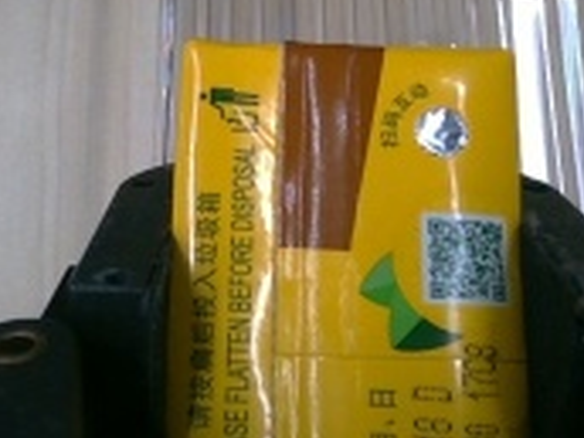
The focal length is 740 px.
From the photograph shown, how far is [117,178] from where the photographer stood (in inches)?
9.12

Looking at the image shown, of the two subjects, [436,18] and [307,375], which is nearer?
[307,375]

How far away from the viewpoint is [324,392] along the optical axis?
7.7 centimetres

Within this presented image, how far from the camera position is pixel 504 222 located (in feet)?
0.269

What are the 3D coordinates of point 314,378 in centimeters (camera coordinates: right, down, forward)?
(0.2, 1.6, 7.7)

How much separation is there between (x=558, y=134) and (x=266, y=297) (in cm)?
19.0

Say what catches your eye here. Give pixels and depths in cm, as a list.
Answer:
- yellow drink carton (341,303): 7.9 cm

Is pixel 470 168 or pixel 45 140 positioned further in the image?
pixel 45 140

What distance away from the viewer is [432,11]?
0.250 m

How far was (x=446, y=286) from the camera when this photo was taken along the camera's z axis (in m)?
0.080

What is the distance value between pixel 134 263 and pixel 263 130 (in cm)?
2.0

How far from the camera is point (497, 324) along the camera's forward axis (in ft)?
0.263

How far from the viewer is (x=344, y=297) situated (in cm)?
7.9

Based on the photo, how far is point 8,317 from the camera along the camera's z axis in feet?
0.728

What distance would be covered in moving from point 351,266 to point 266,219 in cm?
1.0

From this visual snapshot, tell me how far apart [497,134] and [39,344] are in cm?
5.2

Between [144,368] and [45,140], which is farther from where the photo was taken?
[45,140]

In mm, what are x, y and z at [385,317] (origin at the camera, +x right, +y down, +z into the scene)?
(10, 10, 79)
